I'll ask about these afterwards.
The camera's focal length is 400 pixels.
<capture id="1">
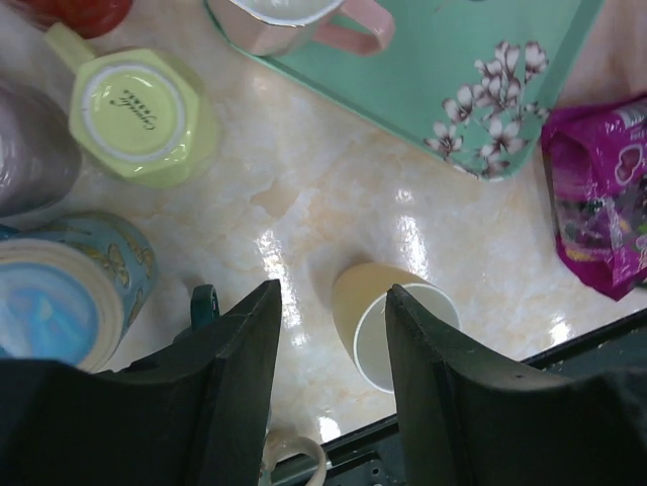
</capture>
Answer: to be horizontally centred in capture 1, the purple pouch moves left.
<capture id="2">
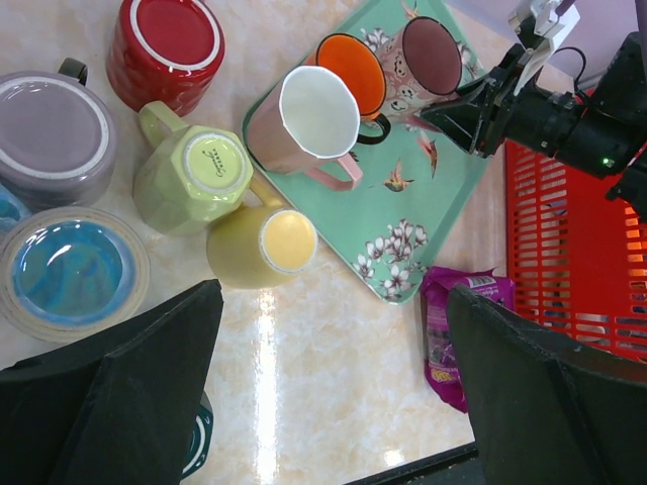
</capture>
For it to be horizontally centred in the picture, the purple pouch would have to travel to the left.
